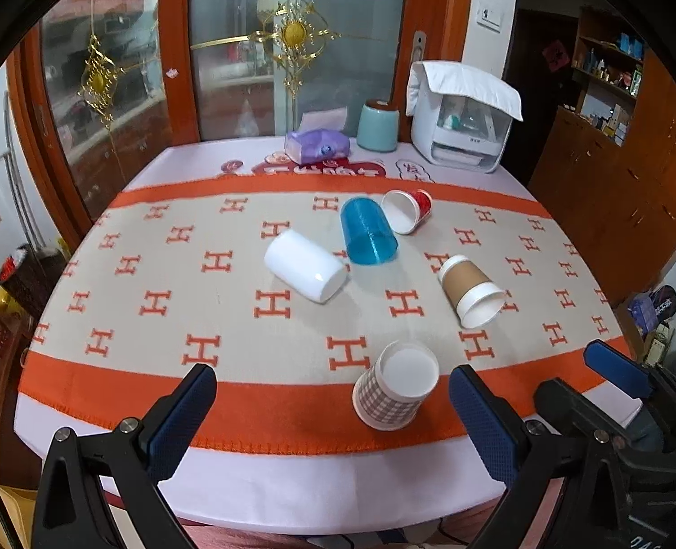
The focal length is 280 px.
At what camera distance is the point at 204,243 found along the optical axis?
41.2 centimetres

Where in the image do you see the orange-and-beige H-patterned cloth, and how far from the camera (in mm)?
[160,272], 365 mm

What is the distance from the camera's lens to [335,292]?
366 millimetres

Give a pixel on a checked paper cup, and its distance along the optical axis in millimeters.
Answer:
[396, 386], 203 millimeters

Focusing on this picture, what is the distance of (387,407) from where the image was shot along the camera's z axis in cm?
21.7

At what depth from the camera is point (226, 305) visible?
0.338m

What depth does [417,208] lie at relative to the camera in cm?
42.3

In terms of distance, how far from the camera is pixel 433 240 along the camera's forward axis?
460mm

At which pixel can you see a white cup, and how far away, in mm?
(306, 267), 325 mm

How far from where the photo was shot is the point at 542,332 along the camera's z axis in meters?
0.344

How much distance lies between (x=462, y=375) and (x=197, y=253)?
40.9 cm

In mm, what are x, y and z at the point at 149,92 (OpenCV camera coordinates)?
(-1506, -1515, 1485)

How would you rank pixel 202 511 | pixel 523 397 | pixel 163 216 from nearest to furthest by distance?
pixel 202 511 < pixel 523 397 < pixel 163 216

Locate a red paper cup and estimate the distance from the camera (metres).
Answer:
[407, 209], 0.438 metres

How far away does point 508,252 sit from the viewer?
1.518 feet

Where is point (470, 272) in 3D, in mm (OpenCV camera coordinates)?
(173, -4, 333)

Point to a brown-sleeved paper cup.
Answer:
(470, 290)

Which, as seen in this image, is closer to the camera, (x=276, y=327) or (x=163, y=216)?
(x=276, y=327)

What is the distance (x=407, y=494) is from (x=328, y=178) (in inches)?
22.35

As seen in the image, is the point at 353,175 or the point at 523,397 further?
the point at 353,175

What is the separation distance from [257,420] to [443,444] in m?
0.198

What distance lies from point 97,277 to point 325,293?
400 millimetres

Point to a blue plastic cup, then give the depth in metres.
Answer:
[369, 231], 0.369 metres
